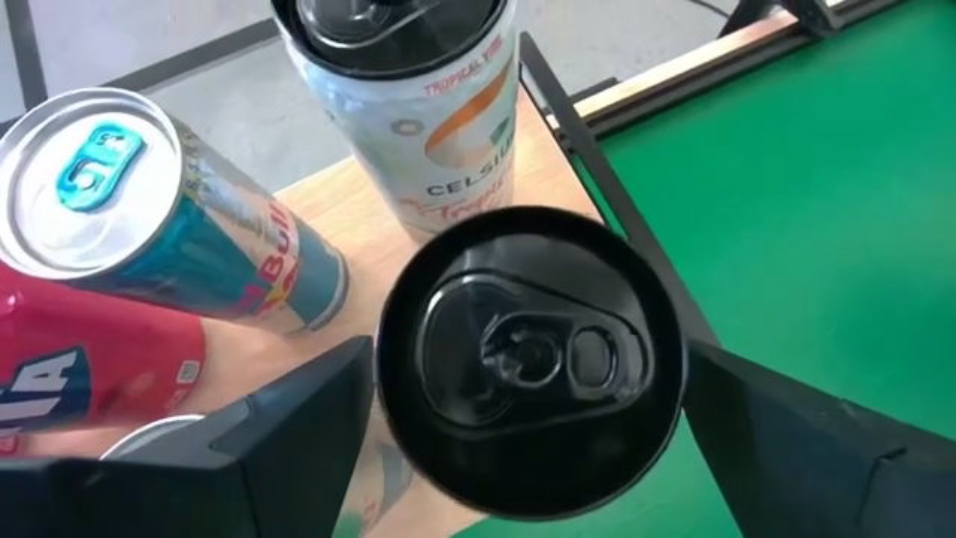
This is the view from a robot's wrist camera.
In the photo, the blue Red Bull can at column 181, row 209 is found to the left of the gripper.
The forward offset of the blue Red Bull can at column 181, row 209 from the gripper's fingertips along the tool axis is 2.4 centimeters.
